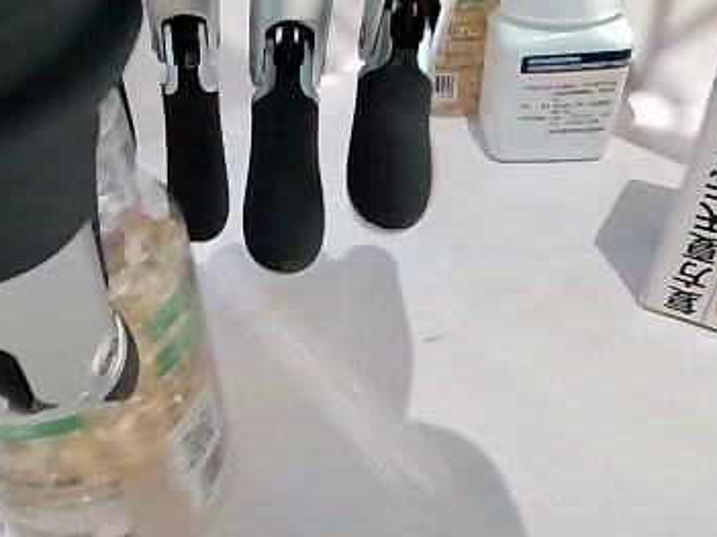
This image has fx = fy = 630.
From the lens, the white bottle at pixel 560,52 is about 213 mm away.
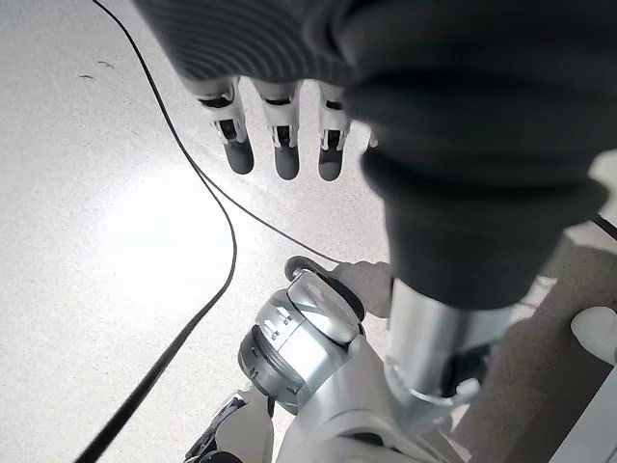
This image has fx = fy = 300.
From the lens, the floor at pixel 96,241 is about 632 mm away.
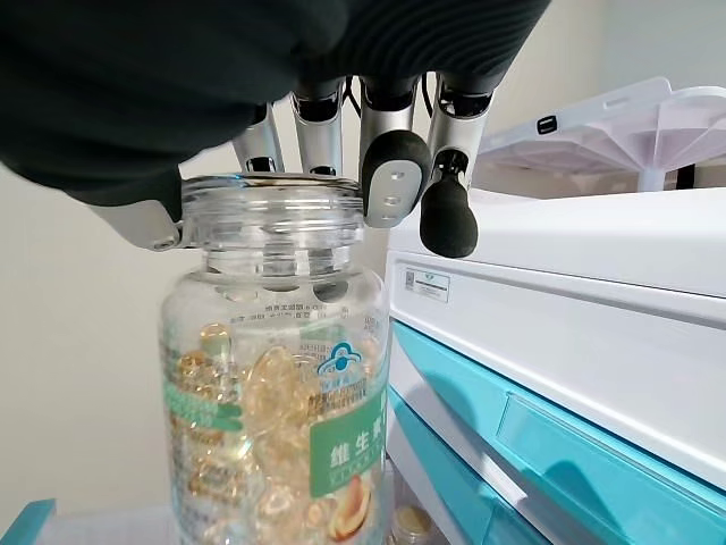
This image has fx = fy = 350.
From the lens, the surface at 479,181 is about 676 mm away.
